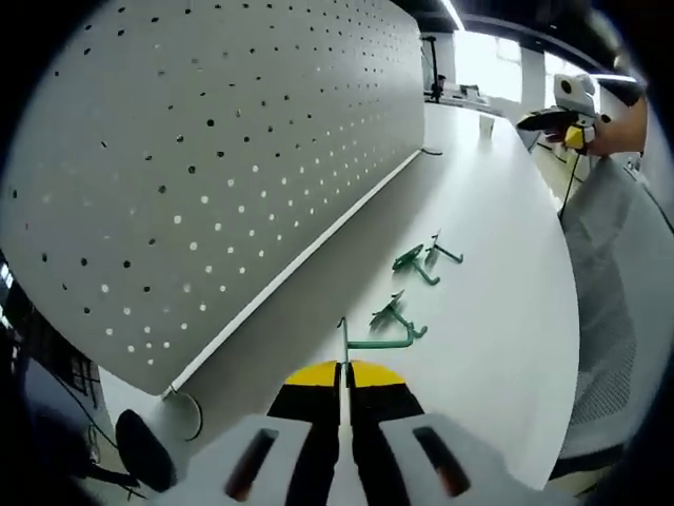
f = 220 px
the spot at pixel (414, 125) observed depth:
426 mm
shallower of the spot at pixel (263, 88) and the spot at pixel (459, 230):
the spot at pixel (263, 88)
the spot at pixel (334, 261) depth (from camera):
258 mm
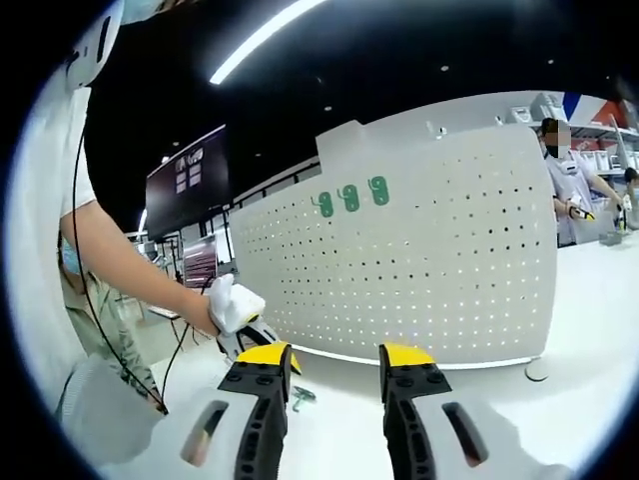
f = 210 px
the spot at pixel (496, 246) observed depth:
228 mm
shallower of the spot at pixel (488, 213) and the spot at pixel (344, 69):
the spot at pixel (488, 213)
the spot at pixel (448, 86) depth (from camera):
1788 mm
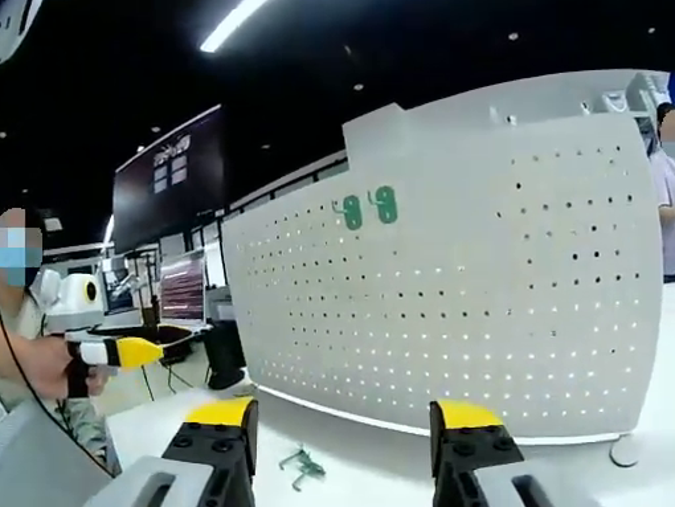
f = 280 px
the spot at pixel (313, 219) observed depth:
406 mm
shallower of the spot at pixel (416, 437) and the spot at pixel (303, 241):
the spot at pixel (416, 437)
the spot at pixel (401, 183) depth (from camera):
316 mm
